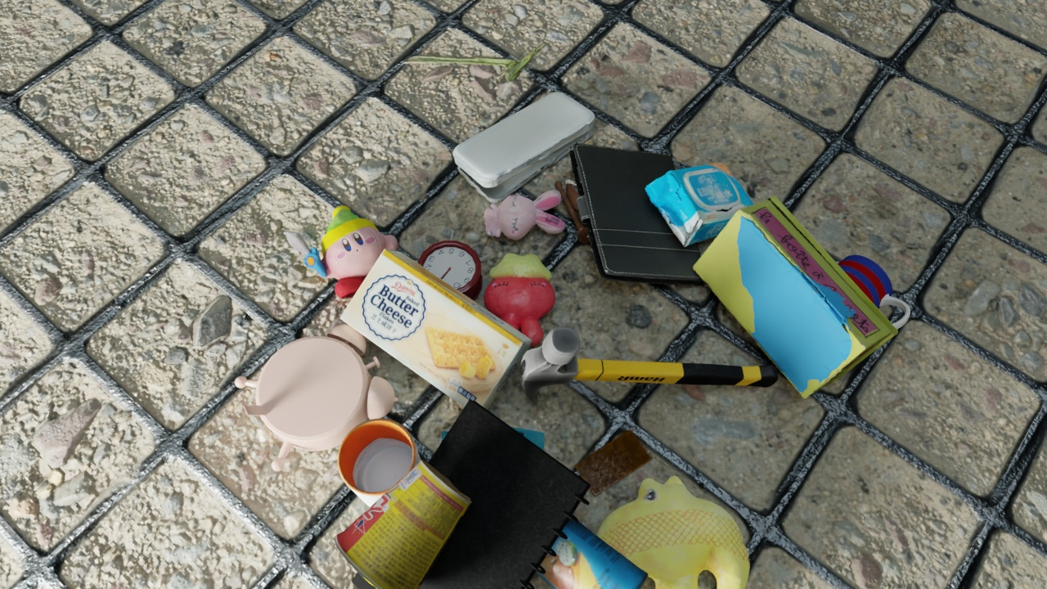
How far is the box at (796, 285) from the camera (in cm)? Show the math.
Edge pixels: (726, 223), (854, 365)
Real span ≈ 23.3 cm
Span in pixels = √((854 - 726)² + (365 - 223)²) = 191 px
Focal length ≈ 750 px
Distance = focal length · real span / span in pixels = 750 · 23.3 / 191 = 91.5 cm
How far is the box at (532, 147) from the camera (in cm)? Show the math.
Edge pixels: (467, 182), (582, 104)
Real span ≈ 19.8 cm
Span in pixels = √((582 - 467)² + (182 - 104)²) = 139 px
Distance = focal length · real span / span in pixels = 750 · 19.8 / 139 = 106.8 cm
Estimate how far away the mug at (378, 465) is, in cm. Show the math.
Edge pixels: (345, 484), (405, 427)
Real span ≈ 9.1 cm
Span in pixels = √((405 - 345)² + (484 - 427)²) = 83 px
Distance = focal length · real span / span in pixels = 750 · 9.1 / 83 = 82.2 cm
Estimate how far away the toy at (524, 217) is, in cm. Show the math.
Edge pixels: (483, 215), (560, 203)
Real span ≈ 10.5 cm
Span in pixels = √((560 - 483)² + (215 - 203)²) = 78 px
Distance = focal length · real span / span in pixels = 750 · 10.5 / 78 = 101.0 cm
